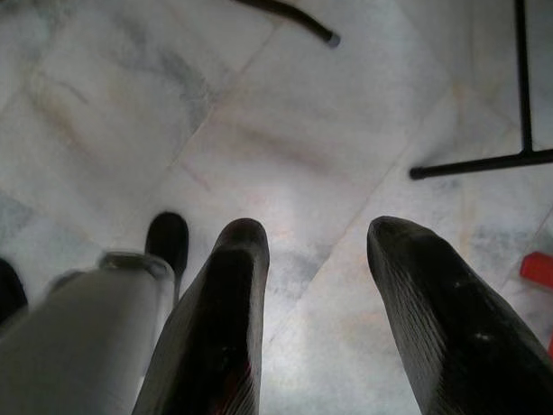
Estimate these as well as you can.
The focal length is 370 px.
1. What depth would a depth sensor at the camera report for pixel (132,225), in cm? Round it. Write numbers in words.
sixty-one centimetres
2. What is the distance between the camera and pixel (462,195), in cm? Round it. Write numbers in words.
sixty-eight centimetres
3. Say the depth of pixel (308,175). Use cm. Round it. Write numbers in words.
sixty-five centimetres
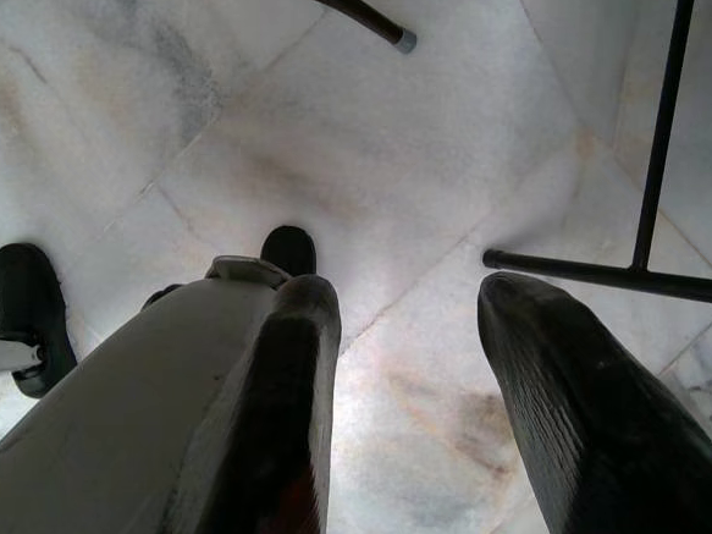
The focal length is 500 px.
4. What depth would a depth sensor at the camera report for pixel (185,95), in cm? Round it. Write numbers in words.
fifty-nine centimetres
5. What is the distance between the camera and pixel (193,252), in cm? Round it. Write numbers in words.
sixty-one centimetres
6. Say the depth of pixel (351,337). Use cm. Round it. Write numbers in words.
sixty-three centimetres
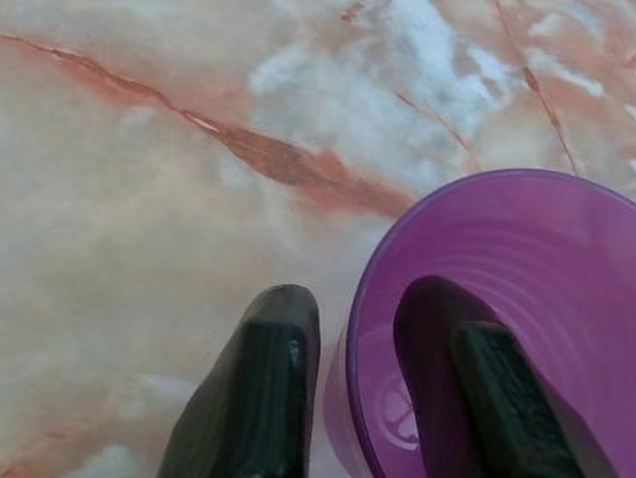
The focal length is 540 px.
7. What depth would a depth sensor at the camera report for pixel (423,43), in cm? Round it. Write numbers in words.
twenty-two centimetres
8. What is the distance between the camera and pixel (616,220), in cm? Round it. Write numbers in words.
thirteen centimetres
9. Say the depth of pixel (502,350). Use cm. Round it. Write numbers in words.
seven centimetres
